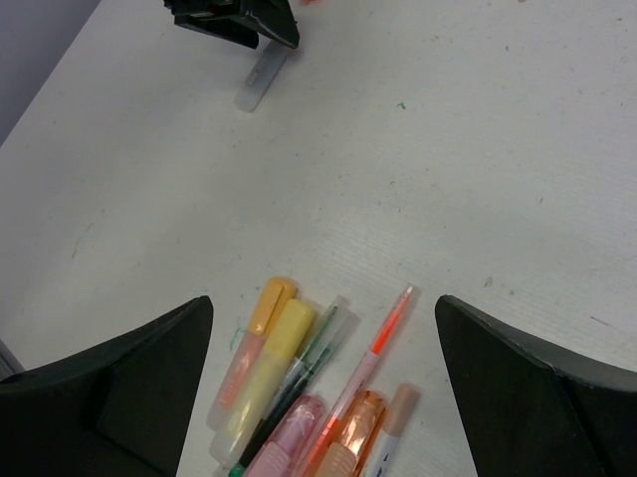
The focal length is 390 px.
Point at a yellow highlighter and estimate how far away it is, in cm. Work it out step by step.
Location: (266, 375)
Edge pixels: (248, 376), (275, 390)
Size in pixels = √((275 − 248)² + (390 − 376)²) = 30 px
Real size ≈ 2.1 cm
Depth = focal length × real size / size in pixels = 390 × 2.1 / 30 = 27.3 cm
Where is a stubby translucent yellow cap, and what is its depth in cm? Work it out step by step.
Location: (280, 288)
Edge pixels: (251, 333), (287, 280)
Size in pixels = √((287 − 251)² + (333 − 280)²) = 64 px
Real size ≈ 4.7 cm
Depth = focal length × real size / size in pixels = 390 × 4.7 / 64 = 28.6 cm
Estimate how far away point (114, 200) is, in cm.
41.0
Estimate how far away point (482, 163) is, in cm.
27.8
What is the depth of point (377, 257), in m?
0.284
